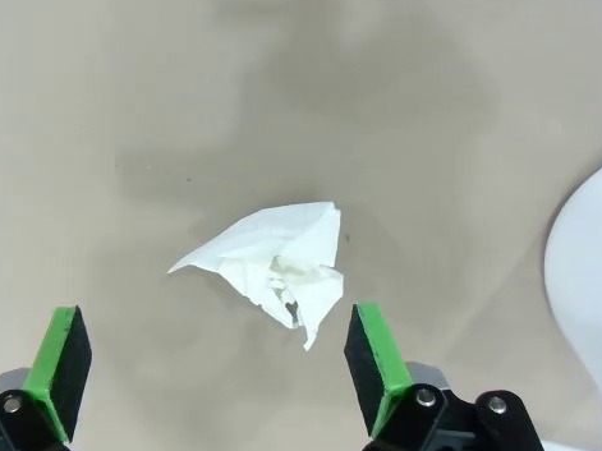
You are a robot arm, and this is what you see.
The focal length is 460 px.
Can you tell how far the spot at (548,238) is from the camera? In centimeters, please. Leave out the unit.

24.1

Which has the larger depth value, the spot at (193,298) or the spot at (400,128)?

spot at (193,298)

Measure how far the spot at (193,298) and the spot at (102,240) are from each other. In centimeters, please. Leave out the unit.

6.2

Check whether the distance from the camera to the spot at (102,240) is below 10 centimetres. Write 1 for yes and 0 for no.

0

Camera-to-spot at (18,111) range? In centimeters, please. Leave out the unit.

21.9

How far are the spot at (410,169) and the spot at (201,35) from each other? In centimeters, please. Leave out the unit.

12.2

